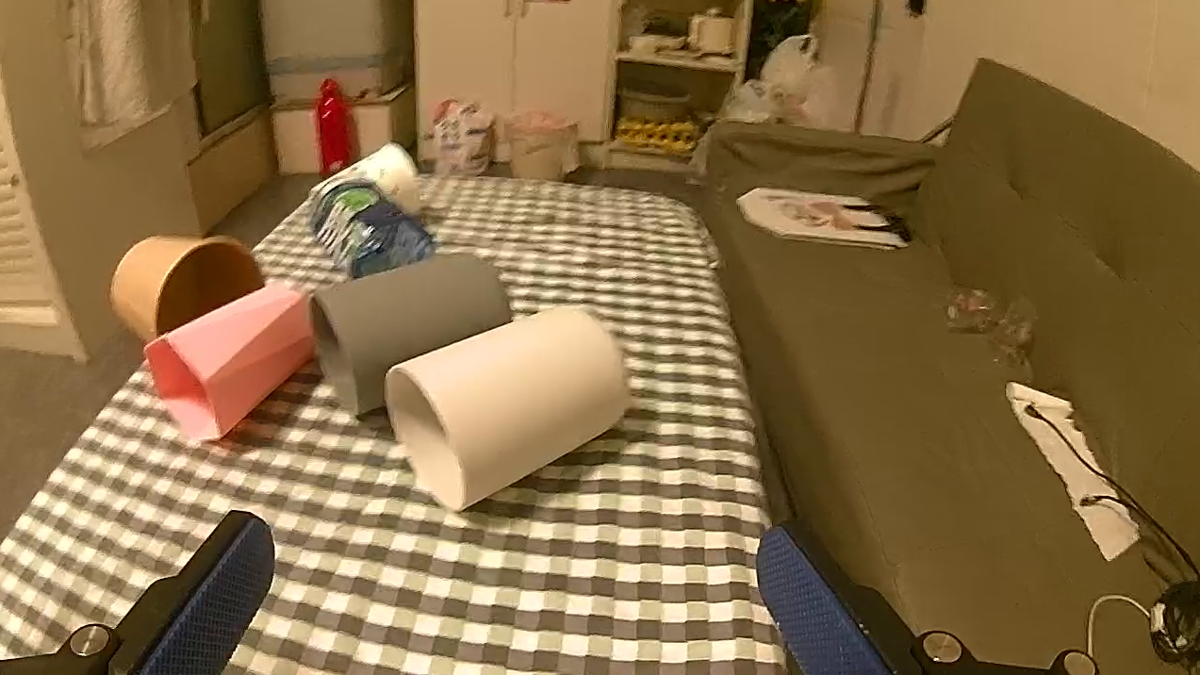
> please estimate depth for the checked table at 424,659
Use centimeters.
20.3 centimeters
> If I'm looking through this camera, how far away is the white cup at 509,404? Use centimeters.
24.3 centimeters
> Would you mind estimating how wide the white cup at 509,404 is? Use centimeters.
6.6 centimeters
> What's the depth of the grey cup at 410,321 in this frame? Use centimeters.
29.2 centimeters
